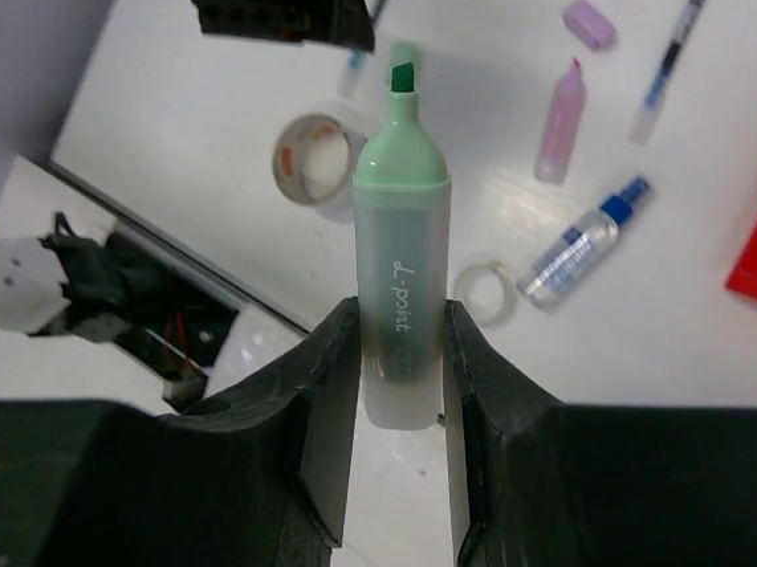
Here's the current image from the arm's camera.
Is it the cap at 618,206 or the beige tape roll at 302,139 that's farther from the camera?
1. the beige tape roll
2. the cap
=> 1
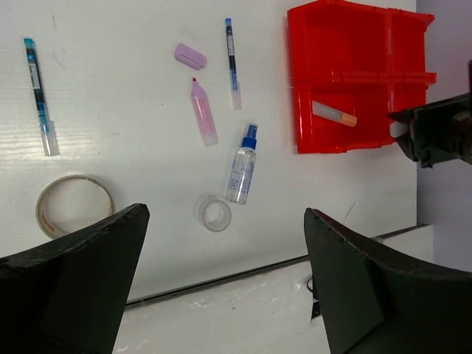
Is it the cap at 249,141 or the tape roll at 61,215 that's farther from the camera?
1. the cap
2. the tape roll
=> 1
